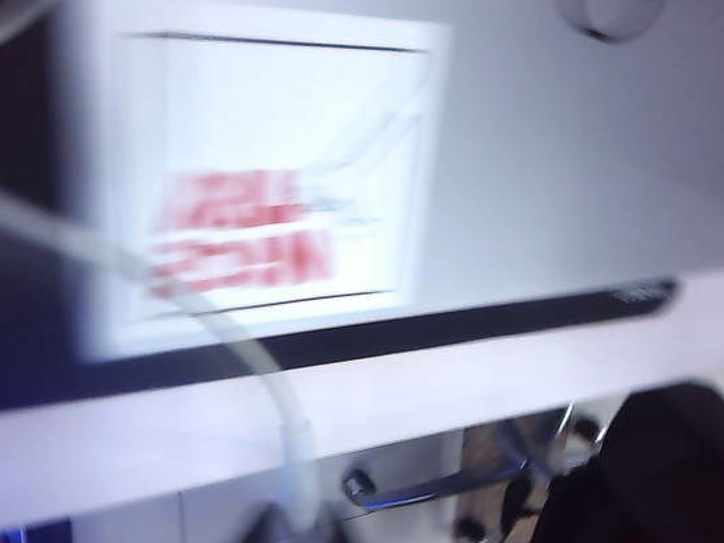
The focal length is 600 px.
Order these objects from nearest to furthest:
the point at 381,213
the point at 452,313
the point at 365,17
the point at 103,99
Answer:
1. the point at 103,99
2. the point at 365,17
3. the point at 381,213
4. the point at 452,313

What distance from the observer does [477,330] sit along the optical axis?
0.825ft

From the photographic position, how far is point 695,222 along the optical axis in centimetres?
27.1

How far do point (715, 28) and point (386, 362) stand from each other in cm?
18.5

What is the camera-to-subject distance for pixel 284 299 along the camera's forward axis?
0.20 m

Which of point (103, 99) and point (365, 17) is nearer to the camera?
point (103, 99)

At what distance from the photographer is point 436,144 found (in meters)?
0.20

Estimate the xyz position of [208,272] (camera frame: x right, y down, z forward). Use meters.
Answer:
(-0.047, 0.000, 0.185)

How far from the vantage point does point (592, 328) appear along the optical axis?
28.9 centimetres

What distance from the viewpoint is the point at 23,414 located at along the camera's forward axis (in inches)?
7.63

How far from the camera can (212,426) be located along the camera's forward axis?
22.3 cm

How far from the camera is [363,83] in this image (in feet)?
0.61

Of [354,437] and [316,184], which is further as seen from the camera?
[354,437]

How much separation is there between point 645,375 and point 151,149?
0.894 ft

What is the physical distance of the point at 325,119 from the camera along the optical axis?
0.18m

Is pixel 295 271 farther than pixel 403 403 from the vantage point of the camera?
No

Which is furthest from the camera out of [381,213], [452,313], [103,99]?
[452,313]

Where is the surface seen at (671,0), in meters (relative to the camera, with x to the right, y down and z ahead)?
(0.115, -0.100, 0.225)

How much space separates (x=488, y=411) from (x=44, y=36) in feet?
0.74

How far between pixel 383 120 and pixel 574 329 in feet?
0.49

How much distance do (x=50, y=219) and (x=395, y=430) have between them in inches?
6.24

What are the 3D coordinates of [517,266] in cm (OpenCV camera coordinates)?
(6.1, -0.2, 23.5)

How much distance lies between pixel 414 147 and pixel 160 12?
0.280 feet
